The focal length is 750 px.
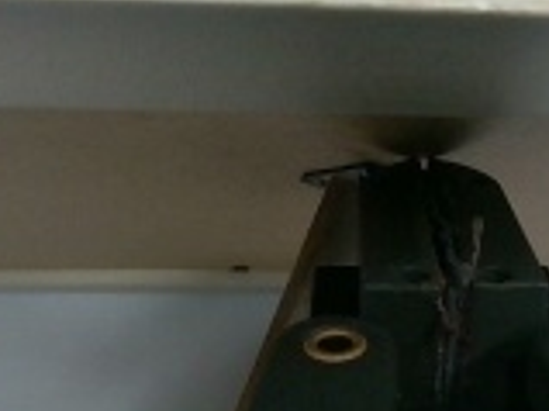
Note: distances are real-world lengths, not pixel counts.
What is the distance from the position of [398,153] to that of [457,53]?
61 mm

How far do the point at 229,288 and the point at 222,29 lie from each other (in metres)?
0.193

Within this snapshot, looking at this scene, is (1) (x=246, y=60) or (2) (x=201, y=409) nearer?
(1) (x=246, y=60)

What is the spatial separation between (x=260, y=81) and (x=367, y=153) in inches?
2.31

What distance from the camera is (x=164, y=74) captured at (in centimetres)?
6.3

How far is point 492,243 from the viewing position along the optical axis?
0.087 meters

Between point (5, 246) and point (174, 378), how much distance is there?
61 millimetres

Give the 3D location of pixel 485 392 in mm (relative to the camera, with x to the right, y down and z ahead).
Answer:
(23, 20, 80)

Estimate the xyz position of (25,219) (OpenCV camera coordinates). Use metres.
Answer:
(-0.058, 0.003, 0.184)

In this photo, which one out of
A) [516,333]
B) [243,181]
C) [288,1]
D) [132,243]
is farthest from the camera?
[132,243]

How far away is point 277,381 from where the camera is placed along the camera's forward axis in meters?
0.068

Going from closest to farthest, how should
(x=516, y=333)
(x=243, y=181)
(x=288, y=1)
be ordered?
(x=288, y=1)
(x=516, y=333)
(x=243, y=181)

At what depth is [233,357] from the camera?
0.232 meters

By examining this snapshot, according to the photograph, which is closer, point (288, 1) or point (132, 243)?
point (288, 1)

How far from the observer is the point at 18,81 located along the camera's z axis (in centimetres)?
6.5

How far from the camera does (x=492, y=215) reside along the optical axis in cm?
9.4

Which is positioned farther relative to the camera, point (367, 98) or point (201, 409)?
point (201, 409)

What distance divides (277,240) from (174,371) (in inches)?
2.28

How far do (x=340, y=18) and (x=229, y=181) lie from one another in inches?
3.74

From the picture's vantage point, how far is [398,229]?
92mm

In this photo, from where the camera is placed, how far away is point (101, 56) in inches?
2.40

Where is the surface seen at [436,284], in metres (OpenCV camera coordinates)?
(0.018, 0.009, 0.080)

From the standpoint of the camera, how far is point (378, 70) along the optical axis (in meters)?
0.062
